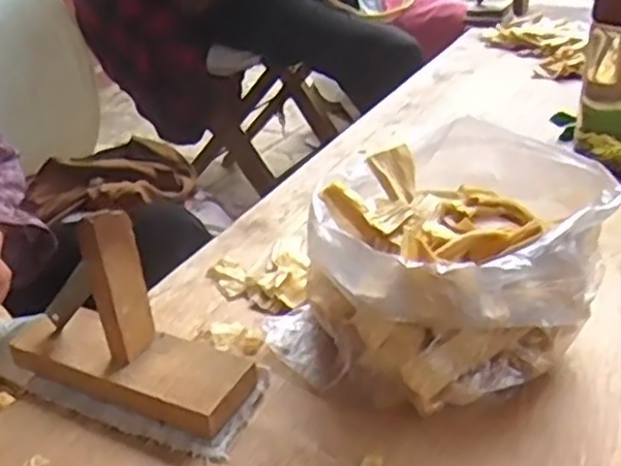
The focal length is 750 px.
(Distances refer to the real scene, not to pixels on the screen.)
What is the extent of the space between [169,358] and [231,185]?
142.6cm

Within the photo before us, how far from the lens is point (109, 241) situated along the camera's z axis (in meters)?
0.456

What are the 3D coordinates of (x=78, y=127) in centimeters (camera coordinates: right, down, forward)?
(-51.2, -23.2, 163.8)

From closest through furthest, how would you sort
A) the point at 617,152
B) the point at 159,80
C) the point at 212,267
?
the point at 212,267
the point at 617,152
the point at 159,80

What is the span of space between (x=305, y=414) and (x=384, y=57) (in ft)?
3.107

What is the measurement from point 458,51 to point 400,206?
0.726 metres

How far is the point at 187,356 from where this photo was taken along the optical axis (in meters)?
0.505

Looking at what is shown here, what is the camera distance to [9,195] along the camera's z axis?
0.806 metres

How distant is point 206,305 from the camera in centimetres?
60.6

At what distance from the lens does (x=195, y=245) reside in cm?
81.5

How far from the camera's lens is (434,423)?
0.476 metres

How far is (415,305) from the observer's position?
1.528ft

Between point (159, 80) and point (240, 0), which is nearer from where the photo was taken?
point (240, 0)

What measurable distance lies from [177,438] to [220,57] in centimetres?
110.6

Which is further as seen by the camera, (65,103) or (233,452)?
(65,103)

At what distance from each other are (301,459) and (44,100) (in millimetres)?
1320

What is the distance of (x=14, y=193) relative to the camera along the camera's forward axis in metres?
0.821

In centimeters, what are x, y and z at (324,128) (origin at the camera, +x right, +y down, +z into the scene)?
(3.6, -26.1, 188.0)

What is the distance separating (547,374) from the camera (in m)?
0.503

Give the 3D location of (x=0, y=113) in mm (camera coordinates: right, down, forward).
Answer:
(-645, -250, 1544)

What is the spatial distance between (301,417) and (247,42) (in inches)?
43.62

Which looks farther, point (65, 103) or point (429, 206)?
point (65, 103)

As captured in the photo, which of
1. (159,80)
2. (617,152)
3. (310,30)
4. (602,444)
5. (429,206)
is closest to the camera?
(602,444)
